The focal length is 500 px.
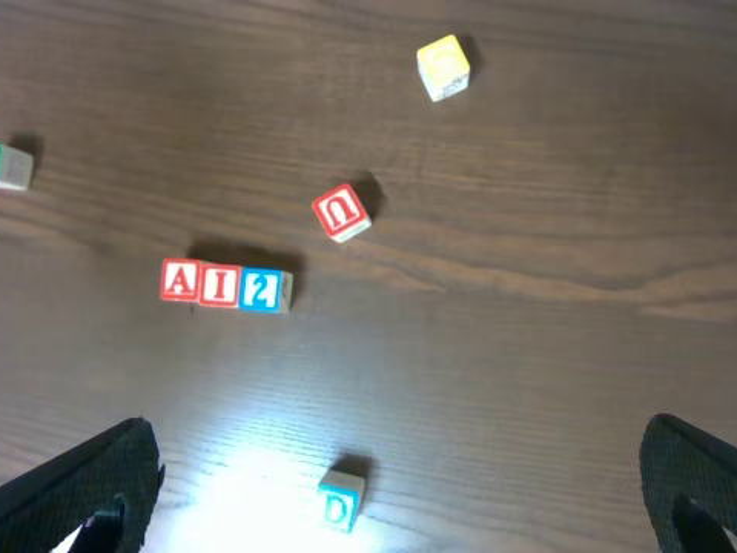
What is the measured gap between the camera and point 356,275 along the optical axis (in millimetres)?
381

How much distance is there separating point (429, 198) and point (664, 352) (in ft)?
0.663

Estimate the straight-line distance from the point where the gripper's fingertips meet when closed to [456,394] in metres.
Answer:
0.280

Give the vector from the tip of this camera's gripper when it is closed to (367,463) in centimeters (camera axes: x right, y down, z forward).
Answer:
(-0.4, 10.4, 27.5)

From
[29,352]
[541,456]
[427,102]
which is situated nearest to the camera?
[541,456]

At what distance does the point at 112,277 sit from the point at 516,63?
36.1 centimetres

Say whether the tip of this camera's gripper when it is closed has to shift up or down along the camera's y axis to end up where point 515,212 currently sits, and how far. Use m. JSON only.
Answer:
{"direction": "up", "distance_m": 0.082}

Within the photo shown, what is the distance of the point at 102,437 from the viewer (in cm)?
8.7

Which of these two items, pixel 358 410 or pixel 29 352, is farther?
pixel 29 352

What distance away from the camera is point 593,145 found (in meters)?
0.362

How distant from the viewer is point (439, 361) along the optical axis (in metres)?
0.367

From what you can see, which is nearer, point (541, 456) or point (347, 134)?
point (541, 456)

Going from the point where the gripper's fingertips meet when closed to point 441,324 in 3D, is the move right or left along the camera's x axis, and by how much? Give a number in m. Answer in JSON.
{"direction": "right", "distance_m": 0.050}

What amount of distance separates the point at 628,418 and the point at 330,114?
317 millimetres

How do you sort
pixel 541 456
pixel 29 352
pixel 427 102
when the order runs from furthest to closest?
1. pixel 29 352
2. pixel 427 102
3. pixel 541 456

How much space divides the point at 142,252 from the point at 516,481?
337 millimetres

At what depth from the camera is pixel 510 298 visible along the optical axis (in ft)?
1.190

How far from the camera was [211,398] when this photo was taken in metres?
0.391

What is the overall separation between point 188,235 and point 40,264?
0.425ft

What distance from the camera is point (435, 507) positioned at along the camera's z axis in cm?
36.0

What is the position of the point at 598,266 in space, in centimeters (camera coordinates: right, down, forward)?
(16.7, -0.7, 35.5)

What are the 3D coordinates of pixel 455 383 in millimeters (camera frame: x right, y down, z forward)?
(64, 78, 364)

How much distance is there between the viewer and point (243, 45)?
40.9 centimetres

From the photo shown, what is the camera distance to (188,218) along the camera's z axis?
15.92 inches

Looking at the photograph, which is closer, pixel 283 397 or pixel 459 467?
pixel 459 467

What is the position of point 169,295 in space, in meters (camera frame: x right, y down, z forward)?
(-0.144, 0.014, 0.370)

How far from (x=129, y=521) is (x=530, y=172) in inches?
13.53
